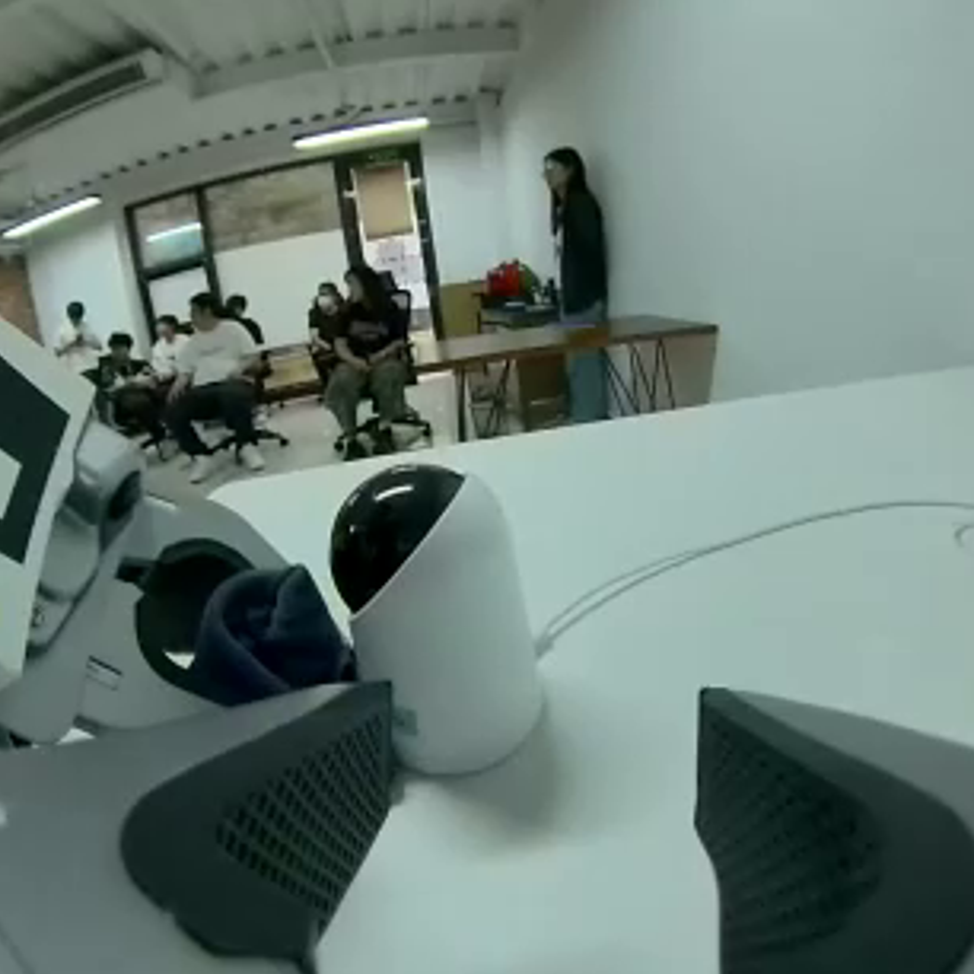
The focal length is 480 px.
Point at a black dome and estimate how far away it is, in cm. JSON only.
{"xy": [383, 523], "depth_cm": 15.1}
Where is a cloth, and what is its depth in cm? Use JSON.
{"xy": [272, 635], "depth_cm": 15.5}
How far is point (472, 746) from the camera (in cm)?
16.6
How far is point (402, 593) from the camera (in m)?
0.145
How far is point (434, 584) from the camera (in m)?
0.148
